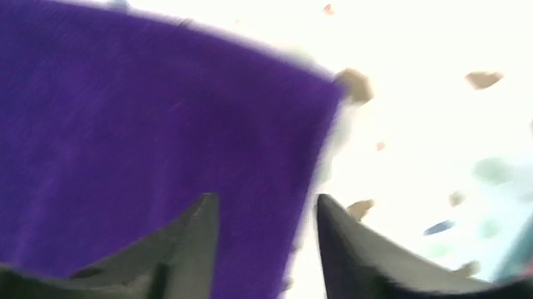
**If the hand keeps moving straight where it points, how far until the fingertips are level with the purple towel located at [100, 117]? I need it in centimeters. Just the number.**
6.5

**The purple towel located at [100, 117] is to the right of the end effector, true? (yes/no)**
no

